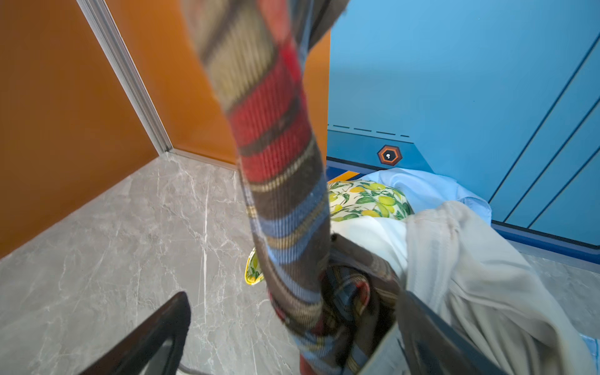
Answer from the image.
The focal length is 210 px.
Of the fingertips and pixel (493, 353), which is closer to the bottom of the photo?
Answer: pixel (493, 353)
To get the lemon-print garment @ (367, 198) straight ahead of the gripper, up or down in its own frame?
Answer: down
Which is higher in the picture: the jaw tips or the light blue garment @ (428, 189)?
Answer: the light blue garment @ (428, 189)
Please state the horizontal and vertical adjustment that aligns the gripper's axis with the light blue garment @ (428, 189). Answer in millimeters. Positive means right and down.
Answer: (212, 69)
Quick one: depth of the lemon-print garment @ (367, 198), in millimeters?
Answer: 318
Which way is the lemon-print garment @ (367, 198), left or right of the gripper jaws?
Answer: right
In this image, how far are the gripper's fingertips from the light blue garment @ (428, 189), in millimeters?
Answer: 314
